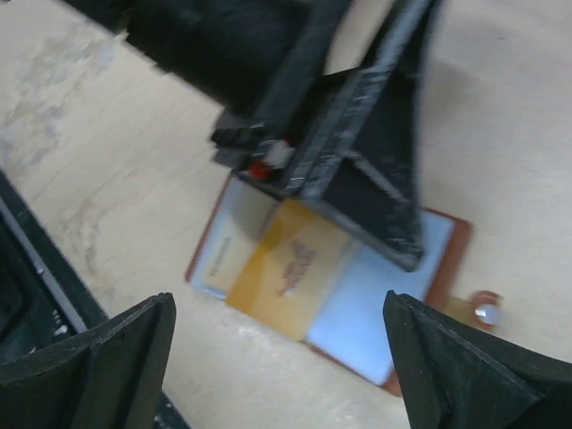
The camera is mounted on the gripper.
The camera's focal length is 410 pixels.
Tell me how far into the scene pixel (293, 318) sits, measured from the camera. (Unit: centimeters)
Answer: 24.0 cm
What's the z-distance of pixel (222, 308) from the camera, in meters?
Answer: 0.275 m
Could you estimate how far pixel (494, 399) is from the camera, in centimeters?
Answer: 7.2 cm
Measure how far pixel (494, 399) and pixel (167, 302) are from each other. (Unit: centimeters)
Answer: 9.8 cm
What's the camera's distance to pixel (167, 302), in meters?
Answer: 0.134 m
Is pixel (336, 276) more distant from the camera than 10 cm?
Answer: yes
